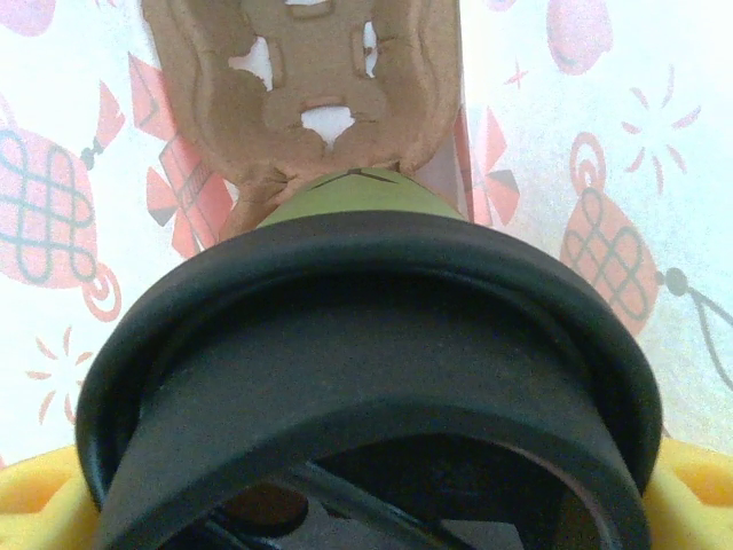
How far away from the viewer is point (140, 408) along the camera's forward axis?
66 mm

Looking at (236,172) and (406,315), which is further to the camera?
(236,172)

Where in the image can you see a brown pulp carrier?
(308, 97)

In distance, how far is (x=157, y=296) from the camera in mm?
56

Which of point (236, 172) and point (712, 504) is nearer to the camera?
point (712, 504)

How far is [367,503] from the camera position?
6.9 centimetres

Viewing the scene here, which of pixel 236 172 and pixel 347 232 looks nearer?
pixel 347 232

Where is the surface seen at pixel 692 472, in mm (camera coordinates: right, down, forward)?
(50, 29, 67)

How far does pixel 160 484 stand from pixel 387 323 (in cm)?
3.0

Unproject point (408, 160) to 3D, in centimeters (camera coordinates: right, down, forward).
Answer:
(1.9, -4.6, 17.9)

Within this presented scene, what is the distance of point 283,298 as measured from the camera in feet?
0.191

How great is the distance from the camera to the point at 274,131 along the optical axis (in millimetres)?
190

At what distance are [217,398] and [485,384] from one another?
3.0 cm

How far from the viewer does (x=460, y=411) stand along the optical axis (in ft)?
0.148

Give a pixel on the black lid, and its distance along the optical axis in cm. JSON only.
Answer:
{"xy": [367, 344], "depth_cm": 5.0}

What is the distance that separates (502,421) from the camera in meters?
0.046

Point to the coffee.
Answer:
[355,205]

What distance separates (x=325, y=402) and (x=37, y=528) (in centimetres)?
4.6

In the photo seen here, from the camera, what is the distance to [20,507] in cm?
6.5

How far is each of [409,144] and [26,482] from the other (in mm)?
157
